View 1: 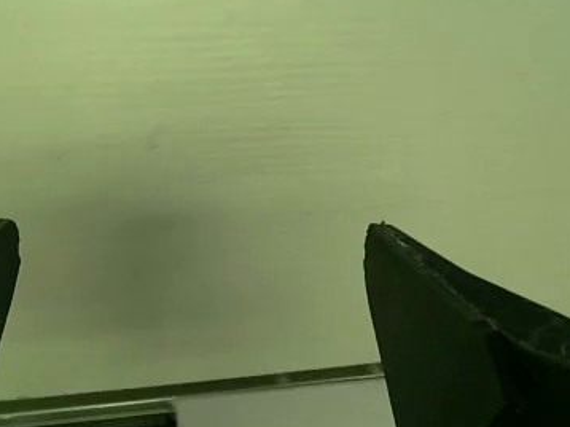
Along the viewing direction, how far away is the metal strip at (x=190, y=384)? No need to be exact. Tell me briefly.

It's roughly 35 cm from the lens.

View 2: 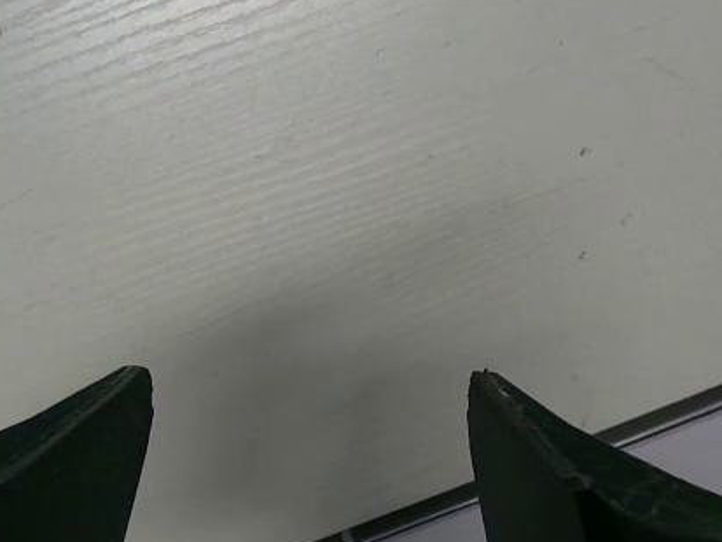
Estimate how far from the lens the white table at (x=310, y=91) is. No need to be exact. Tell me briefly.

About 22 cm.

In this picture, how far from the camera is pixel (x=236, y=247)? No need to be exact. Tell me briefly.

It's roughly 22 cm from the lens.

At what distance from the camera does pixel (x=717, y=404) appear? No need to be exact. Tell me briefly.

Estimated at 26 cm.

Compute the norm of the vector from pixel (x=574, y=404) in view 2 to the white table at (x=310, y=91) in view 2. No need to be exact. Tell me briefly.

It comes to 15 cm.

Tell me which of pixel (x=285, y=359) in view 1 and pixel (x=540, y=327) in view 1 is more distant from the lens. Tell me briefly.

Pixel (x=285, y=359) in view 1, I'd say.

